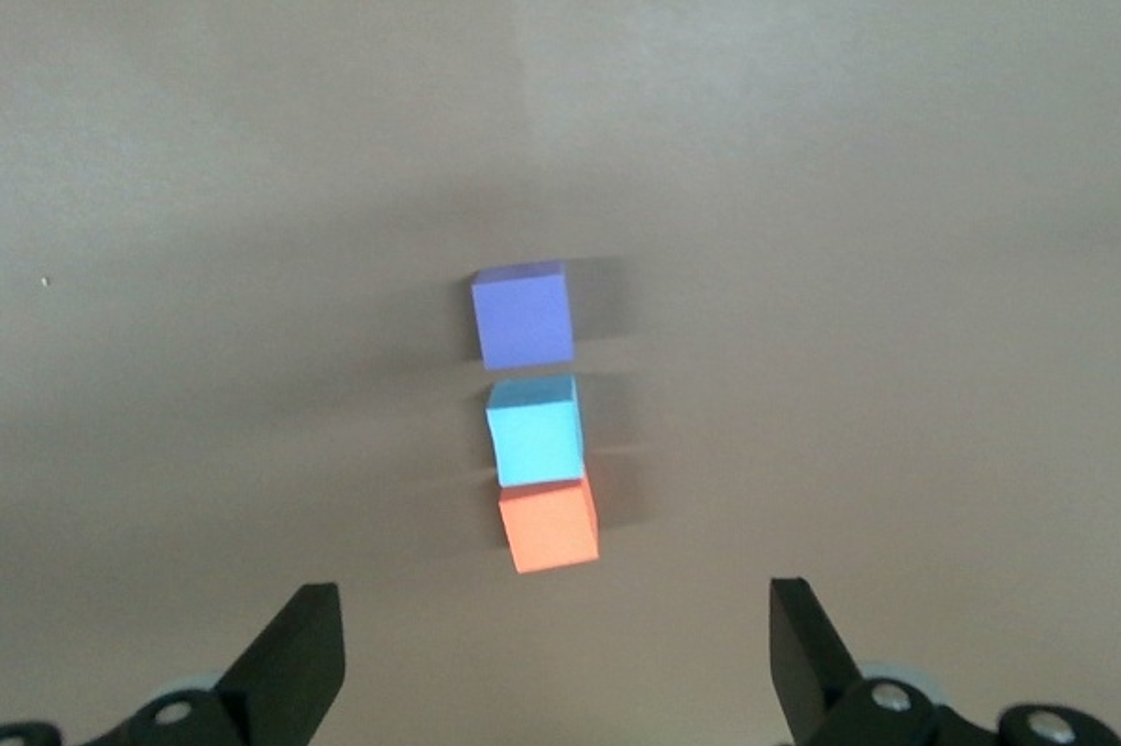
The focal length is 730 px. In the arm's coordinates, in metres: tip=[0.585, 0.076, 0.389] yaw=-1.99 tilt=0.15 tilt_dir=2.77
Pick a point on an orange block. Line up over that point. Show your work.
Orange block: at (552, 525)
Where the gripper would land: (580, 269)
Offset right in the picture ≈ -0.024 m
Offset up in the picture ≈ -0.178 m
Picture right, in the arm's axes = (cos(yaw), sin(yaw)) = (cos(-1.99), sin(-1.99)) = (-0.407, -0.913)
Picture up, in the arm's axes = (-sin(yaw), cos(yaw)) = (0.913, -0.407)
Move = offset right × picture right + offset up × picture up = -0.024 × (-0.407, -0.913) + (-0.178) × (0.913, -0.407) = (-0.153, 0.094) m
New position = tip + move = (0.585, 0.076) + (-0.153, 0.094) = (0.432, 0.170) m
Distance to move = √((-0.153)² + 0.094²) = 0.180 m
Lined up already (within 0.02 m)? 0.180 ≥ 0.02, so no
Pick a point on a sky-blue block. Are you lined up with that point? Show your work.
Sky-blue block: at (535, 422)
Where the gripper would land: (580, 269)
Offset right in the picture ≈ -0.033 m
Offset up in the picture ≈ -0.096 m
Picture right, in the arm's axes = (cos(yaw), sin(yaw)) = (cos(-1.99), sin(-1.99)) = (-0.407, -0.913)
Picture up, in the arm's axes = (-sin(yaw), cos(yaw)) = (0.913, -0.407)
Move = offset right × picture right + offset up × picture up = -0.033 × (-0.407, -0.913) + (-0.096) × (0.913, -0.407) = (-0.074, 0.069) m
New position = tip + move = (0.585, 0.076) + (-0.074, 0.069) = (0.511, 0.145) m
Distance to move = √((-0.074)² + 0.069²) = 0.101 m
Lined up (within 0.02 m)? 0.101 ≥ 0.02, so no
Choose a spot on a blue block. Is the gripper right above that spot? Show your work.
Blue block: at (522, 306)
Where the gripper would land: (580, 269)
Offset right in the picture ≈ -0.038 m
Offset up in the picture ≈ -0.013 m
Picture right, in the arm's axes = (cos(yaw), sin(yaw)) = (cos(-1.99), sin(-1.99)) = (-0.407, -0.913)
Picture up, in the arm's axes = (-sin(yaw), cos(yaw)) = (0.913, -0.407)
Move = offset right × picture right + offset up × picture up = -0.038 × (-0.407, -0.913) + (-0.013) × (0.913, -0.407) = (0.004, 0.040) m
New position = tip + move = (0.585, 0.076) + (0.004, 0.040) = (0.589, 0.116) m
Distance to move = √(0.004² + 0.040²) = 0.040 m
Lined up (within 0.02 m)? 0.040 ≥ 0.02, so no
